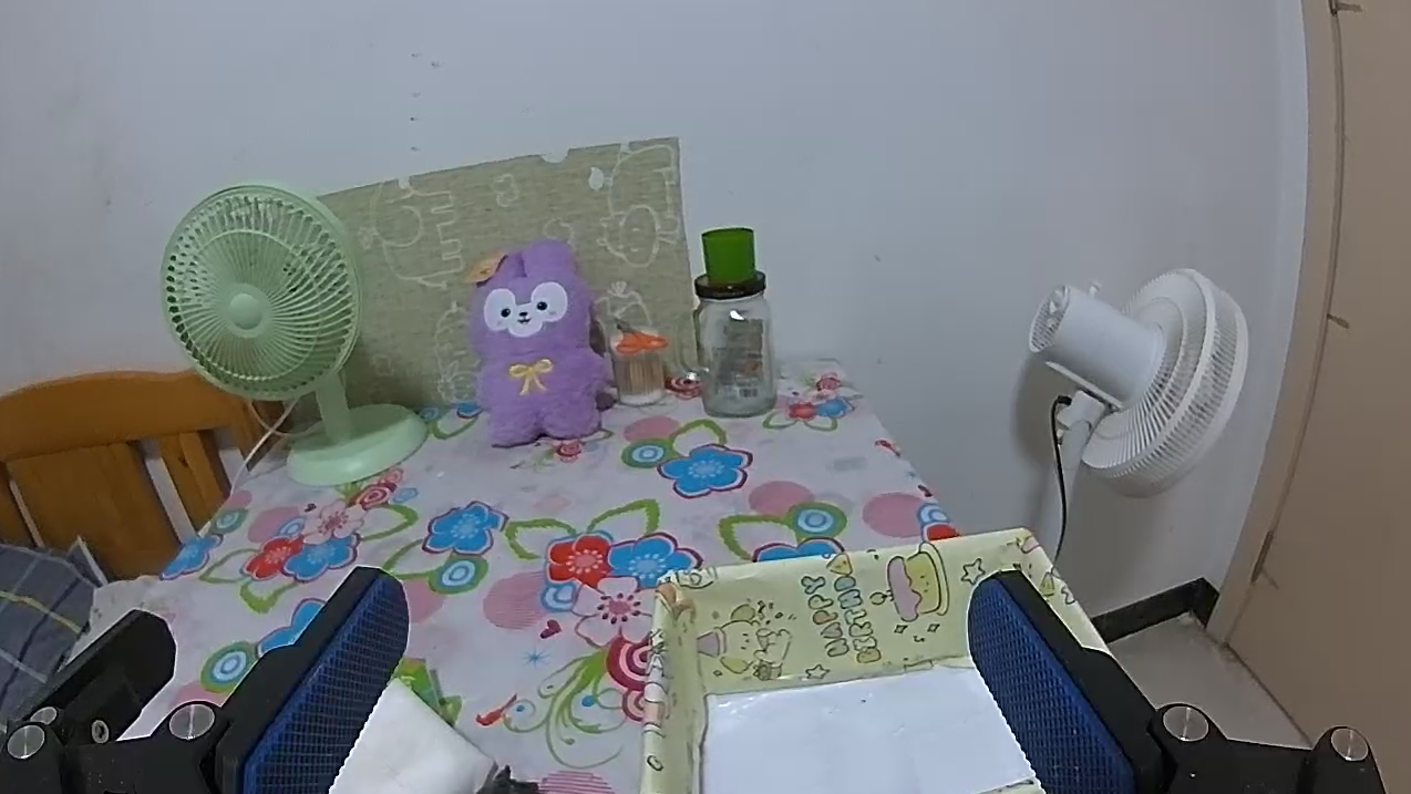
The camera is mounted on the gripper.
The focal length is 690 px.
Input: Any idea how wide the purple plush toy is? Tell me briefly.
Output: Best guess: 12.2 cm.
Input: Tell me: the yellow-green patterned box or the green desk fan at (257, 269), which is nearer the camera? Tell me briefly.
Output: The nearer one is the yellow-green patterned box.
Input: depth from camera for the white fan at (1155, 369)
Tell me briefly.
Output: Roughly 65.6 cm from the viewpoint.
